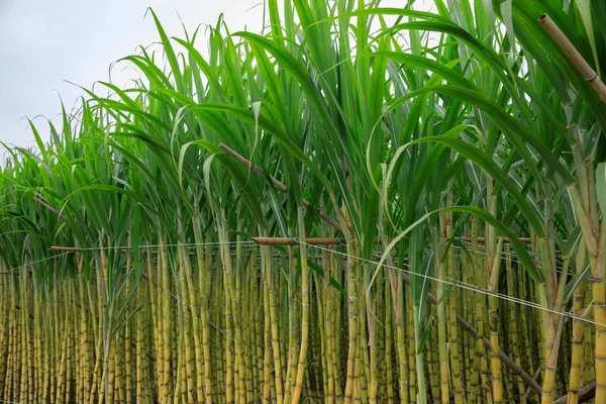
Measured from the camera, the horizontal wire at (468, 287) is 4.42 m away.
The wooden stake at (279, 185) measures 0.03 m across.
